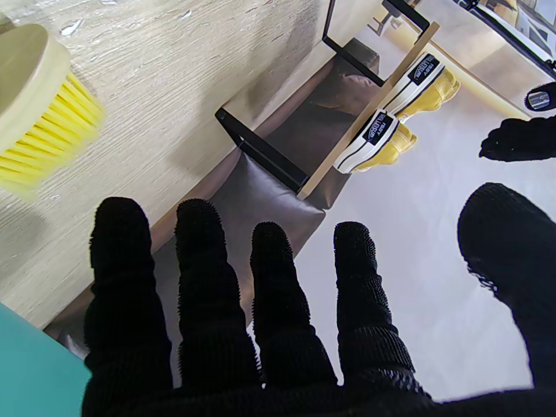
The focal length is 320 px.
Looking through the camera, the surface at (79, 332) is about 0.447 m away.
Depth comparison of the surface at (44, 229) and the surface at (462, 23): the farther is the surface at (462, 23).
The distance from the camera to the surface at (393, 273) exceeds that to the surface at (4, 308) by 0.372 m.
Looking at the surface at (172, 159) and the surface at (61, 179), the one further back is the surface at (172, 159).
The real-world distance between the surface at (172, 159) and the surface at (4, 308) is approximately 0.234 m.
